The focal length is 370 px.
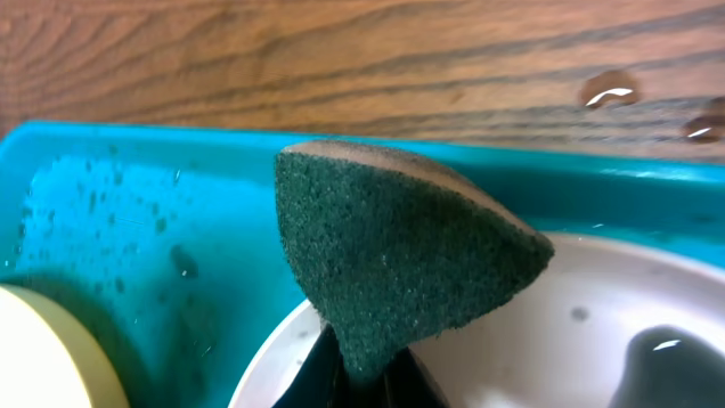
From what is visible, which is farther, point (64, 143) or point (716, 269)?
point (64, 143)

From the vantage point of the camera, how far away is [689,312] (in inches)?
3.52

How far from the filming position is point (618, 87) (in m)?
0.10

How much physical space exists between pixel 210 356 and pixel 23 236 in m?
0.15

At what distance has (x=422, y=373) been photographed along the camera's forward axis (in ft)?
0.21

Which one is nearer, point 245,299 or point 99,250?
point 245,299

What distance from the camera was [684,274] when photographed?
0.291 feet

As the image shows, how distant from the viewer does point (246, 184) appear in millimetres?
147

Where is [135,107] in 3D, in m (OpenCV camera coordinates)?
(-0.112, -0.047, 0.179)

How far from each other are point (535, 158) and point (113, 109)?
0.20 meters

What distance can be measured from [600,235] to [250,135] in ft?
0.38

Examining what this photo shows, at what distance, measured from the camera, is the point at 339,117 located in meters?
0.14

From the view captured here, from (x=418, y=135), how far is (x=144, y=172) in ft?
0.42

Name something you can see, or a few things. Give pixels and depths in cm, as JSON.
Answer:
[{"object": "dark green scouring sponge", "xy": [397, 261], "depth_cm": 7.1}]

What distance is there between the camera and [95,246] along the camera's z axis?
0.18 m

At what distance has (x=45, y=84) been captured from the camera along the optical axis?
21.0 centimetres

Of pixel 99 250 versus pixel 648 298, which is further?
pixel 99 250

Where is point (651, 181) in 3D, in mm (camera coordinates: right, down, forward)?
(67, -5, 85)
